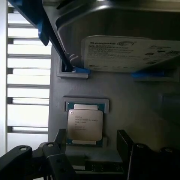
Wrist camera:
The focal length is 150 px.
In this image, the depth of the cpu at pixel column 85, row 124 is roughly 0.177 m.
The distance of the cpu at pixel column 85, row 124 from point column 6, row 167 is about 0.112 m.
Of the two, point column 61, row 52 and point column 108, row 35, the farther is point column 61, row 52.
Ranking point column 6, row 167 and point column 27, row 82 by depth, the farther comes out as point column 27, row 82.
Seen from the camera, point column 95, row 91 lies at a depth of 0.190 m.
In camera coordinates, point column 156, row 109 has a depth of 0.194 m.
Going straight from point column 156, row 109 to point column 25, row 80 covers 0.176 m.
